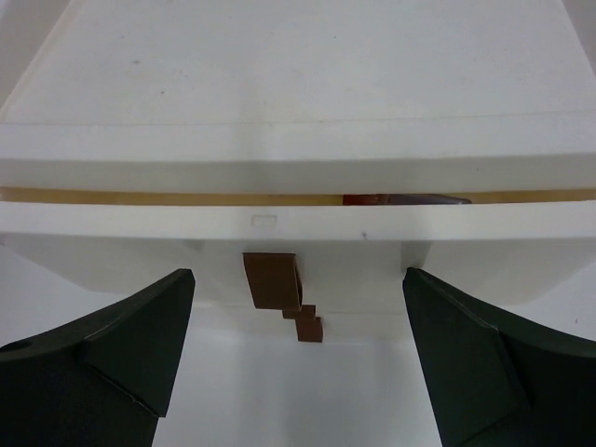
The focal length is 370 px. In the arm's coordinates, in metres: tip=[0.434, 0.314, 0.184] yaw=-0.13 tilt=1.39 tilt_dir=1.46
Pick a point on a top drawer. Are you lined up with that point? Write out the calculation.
Top drawer: at (140, 223)
Where the gripper would land if lowered straight down: (297, 281)
Error right in the image ≈ -0.050 m
Error up in the image ≈ 0.008 m
Image right, in the arm's axes = (cos(yaw), sin(yaw)) = (cos(-0.13), sin(-0.13)) = (0.992, -0.130)
Image up, in the arm's axes = (-sin(yaw), cos(yaw)) = (0.130, 0.992)
Move = error right × image right + error up × image up = -0.050 × (0.992, -0.130) + 0.008 × (0.130, 0.992) = (-0.049, 0.014) m
New position = tip + move = (0.434, 0.314) + (-0.049, 0.014) = (0.385, 0.328) m
Distance to move = √((-0.049)² + 0.014²) = 0.051 m
Lined up (within 0.02 m)? 0.051 ≥ 0.02, so no
